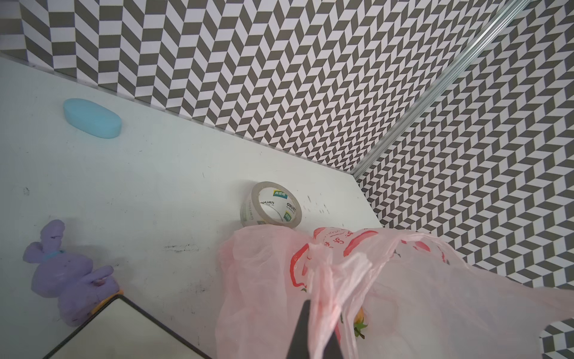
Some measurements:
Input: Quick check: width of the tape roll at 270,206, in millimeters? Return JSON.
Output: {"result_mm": 107}
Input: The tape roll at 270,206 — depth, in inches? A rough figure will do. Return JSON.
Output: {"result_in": 16}
